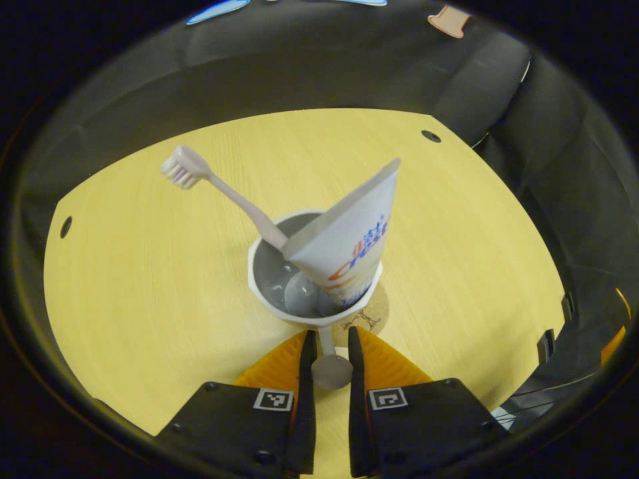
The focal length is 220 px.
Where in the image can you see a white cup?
[272,293]

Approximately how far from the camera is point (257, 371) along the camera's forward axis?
0.087m

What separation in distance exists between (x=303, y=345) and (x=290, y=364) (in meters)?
0.025

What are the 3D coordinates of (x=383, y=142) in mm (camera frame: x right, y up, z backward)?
(137, 239, -403)

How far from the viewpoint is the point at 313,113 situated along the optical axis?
1.448 ft

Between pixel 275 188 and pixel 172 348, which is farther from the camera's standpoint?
pixel 275 188

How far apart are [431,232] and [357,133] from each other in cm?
29.1

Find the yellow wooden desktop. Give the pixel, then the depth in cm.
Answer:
(152,299), 21.1 cm

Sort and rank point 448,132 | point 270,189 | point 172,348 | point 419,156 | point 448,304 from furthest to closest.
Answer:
1. point 448,132
2. point 419,156
3. point 270,189
4. point 448,304
5. point 172,348

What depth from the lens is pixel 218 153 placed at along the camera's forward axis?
0.351 meters

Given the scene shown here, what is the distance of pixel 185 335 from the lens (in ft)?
0.643

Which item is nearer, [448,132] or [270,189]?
[270,189]

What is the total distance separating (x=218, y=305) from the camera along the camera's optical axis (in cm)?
22.1

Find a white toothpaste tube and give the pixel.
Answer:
[352,233]

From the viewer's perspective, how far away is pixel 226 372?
0.180 m

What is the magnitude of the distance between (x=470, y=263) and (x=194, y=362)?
41.9 cm

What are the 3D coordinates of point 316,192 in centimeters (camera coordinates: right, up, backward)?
(-0.5, 8.0, -31.2)

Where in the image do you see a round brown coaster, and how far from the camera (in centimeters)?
(377,311), 23.0 centimeters

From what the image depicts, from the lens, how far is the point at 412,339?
0.707 feet

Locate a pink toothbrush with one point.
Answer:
[253,213]

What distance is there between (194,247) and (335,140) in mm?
340

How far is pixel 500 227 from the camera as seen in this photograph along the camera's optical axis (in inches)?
12.74
